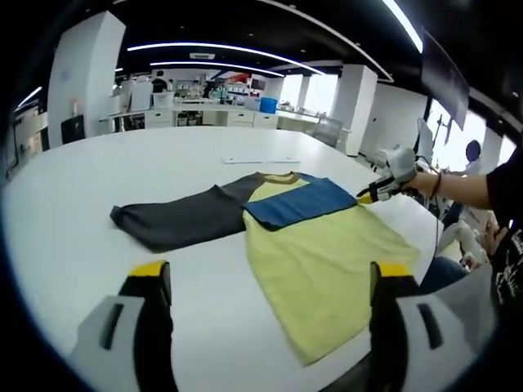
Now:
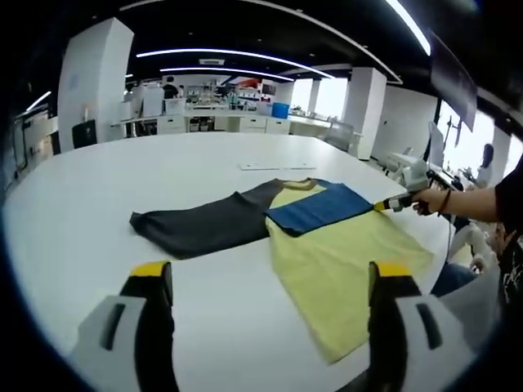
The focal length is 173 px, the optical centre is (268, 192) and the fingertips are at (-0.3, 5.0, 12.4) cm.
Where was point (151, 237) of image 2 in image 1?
[130, 231]
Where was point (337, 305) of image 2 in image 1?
[315, 304]
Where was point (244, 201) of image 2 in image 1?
[223, 194]
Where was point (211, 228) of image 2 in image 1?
[188, 221]
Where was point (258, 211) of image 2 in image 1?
[236, 205]
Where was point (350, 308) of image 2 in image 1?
[329, 307]
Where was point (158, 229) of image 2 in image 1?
[137, 222]
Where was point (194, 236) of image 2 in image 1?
[172, 230]
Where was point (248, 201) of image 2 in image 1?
[226, 194]
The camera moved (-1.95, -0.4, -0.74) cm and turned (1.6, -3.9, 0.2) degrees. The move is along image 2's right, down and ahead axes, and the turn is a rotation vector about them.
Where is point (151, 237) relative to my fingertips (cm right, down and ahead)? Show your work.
Same point in image 1: (130, 231)
Lens distortion: too large to triangulate
Depth ≈ 23.8 cm
Right of the camera ≈ -20.0 cm
Down from the camera ≈ 7.8 cm
From the fingertips = (right, down, depth) − fingertips = (-20.0, 7.8, 23.8) − (-0.3, 5.0, 12.4) = (-19.7, 2.8, 11.4) cm
Would the fingertips close on that exact spot? no
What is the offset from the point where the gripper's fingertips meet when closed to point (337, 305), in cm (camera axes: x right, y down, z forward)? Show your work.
Same point in image 1: (315, 304)
Lens distortion: too large to triangulate
Depth ≈ 18.9 cm
Right of the camera ≈ 9.7 cm
Down from the camera ≈ 15.9 cm
From the fingertips = (right, down, depth) − fingertips = (9.7, 15.9, 18.9) − (-0.3, 5.0, 12.4) = (10.0, 10.9, 6.5) cm
Would the fingertips close on that exact spot? no
